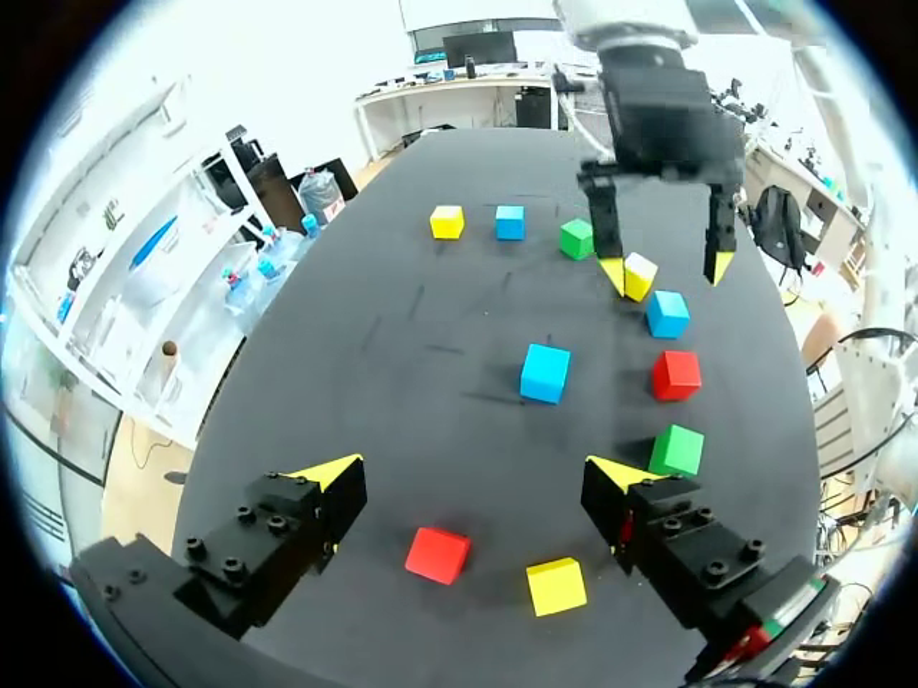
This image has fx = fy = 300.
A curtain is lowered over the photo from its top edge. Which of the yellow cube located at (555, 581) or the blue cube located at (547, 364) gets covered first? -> the blue cube
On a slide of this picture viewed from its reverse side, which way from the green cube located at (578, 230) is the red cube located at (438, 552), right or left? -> right
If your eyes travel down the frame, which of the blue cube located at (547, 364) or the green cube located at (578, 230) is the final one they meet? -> the blue cube
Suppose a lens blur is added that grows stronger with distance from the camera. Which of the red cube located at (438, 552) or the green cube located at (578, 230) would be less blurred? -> the red cube
